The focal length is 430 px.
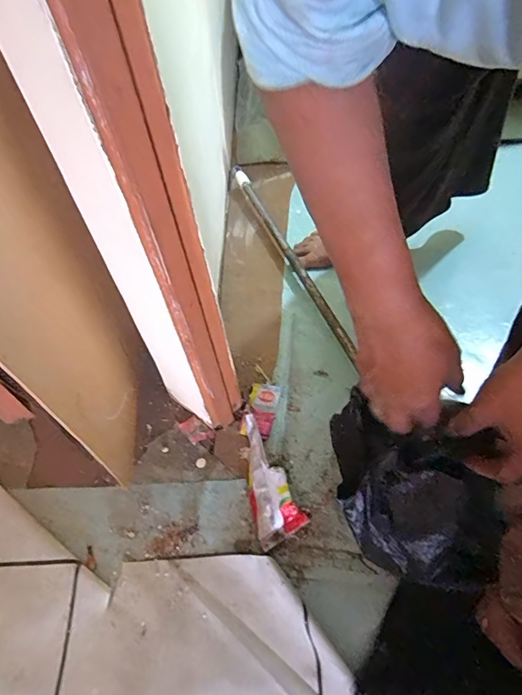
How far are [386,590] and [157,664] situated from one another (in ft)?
0.90

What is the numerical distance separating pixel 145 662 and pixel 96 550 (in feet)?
0.47

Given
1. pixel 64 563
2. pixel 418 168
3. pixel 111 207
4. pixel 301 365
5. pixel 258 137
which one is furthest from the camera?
pixel 258 137

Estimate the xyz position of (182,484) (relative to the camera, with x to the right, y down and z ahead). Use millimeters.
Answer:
(-111, 192, 605)

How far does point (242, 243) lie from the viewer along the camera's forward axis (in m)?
0.92

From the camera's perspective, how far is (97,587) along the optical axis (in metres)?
0.53

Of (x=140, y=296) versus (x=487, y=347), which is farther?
(x=487, y=347)

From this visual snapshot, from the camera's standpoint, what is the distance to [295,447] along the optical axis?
62.7 centimetres

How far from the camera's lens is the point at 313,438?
63.7cm

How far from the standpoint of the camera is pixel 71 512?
1.957 feet

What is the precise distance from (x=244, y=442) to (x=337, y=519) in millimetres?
168

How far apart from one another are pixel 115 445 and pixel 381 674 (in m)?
0.40

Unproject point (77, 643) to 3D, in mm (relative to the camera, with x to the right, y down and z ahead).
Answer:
(-212, 343, 498)

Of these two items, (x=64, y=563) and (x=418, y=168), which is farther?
(x=418, y=168)

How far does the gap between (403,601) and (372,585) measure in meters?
0.04

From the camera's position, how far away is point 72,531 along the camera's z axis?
1.900ft

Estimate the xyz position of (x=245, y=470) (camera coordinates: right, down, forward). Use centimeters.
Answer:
(-2.2, 17.6, 61.1)

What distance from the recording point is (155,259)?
38.1 centimetres

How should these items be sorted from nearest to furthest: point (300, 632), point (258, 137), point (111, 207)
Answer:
point (111, 207) → point (300, 632) → point (258, 137)

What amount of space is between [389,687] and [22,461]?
0.56 m

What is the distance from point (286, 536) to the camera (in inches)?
21.38

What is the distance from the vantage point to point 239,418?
661 mm
